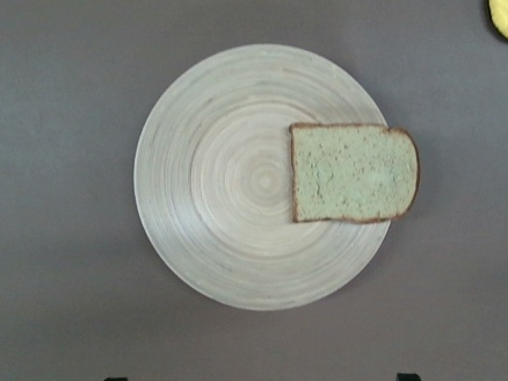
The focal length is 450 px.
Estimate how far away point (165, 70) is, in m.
0.539
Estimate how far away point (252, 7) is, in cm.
52.9
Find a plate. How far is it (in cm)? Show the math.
Position in the image: (213, 169)
Endpoints: (254, 46), (266, 309)
Size in the image = sqrt((266 - 254)^2 + (309 - 46)^2) = 263 px
Real size ≈ 30.3 cm
Depth = focal length * real size / size in the image = 450 * 30.3 / 263 = 51.8 cm
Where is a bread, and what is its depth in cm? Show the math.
Position in the image: (355, 171)
Endpoints: (294, 172), (418, 174)
Size in the image = sqrt((418 - 294)^2 + (174 - 172)^2) = 124 px
Real size ≈ 13.9 cm
Depth = focal length * real size / size in the image = 450 * 13.9 / 124 = 50.4 cm
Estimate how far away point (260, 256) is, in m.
0.549
